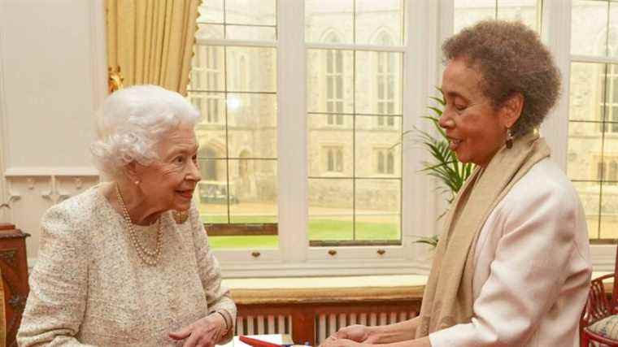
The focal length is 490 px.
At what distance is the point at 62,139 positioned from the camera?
10.0 feet

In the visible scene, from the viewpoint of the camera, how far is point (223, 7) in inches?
135

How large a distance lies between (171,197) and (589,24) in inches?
147

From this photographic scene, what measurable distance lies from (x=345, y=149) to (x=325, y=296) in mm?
1106

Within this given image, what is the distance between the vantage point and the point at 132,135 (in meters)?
1.31

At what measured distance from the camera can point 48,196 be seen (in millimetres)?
3078

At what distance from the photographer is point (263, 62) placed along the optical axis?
348 centimetres

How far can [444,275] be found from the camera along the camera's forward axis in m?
1.28

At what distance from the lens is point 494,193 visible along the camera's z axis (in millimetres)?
1197

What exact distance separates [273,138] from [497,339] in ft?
8.50

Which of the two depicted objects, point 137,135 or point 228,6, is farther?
point 228,6

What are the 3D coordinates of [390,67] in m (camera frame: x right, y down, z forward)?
(0.60, -0.78, 3.59)

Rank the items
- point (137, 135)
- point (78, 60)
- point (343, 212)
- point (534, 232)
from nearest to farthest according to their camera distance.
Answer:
point (534, 232), point (137, 135), point (78, 60), point (343, 212)

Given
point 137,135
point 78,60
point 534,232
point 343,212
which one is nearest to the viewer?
point 534,232

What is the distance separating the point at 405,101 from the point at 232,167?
134 cm

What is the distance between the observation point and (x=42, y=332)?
4.01 ft

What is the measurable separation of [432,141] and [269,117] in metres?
1.16

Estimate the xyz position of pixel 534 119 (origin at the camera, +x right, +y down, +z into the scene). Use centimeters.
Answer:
(56, -13, 121)

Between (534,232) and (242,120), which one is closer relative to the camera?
(534,232)

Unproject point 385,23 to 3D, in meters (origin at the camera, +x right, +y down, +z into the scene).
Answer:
(0.57, -1.11, 3.59)

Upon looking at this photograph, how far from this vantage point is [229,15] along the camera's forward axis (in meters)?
3.44

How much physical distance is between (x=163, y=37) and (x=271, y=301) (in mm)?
1744

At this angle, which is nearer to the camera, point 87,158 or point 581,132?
point 87,158
